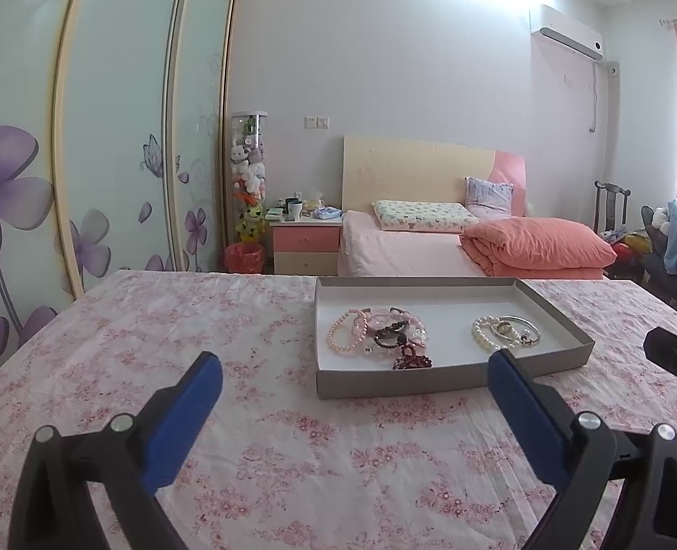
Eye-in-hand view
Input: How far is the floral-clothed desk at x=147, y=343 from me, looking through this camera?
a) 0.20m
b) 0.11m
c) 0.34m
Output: c) 0.34m
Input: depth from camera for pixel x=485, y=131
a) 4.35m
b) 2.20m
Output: b) 2.20m
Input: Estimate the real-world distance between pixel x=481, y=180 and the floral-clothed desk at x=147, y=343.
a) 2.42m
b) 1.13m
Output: a) 2.42m
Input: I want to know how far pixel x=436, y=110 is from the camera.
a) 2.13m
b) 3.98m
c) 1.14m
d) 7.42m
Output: a) 2.13m
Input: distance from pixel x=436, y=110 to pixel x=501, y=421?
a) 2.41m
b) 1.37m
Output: a) 2.41m
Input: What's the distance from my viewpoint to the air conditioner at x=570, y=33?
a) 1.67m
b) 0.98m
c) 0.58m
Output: a) 1.67m
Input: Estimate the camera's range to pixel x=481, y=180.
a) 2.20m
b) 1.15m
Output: a) 2.20m
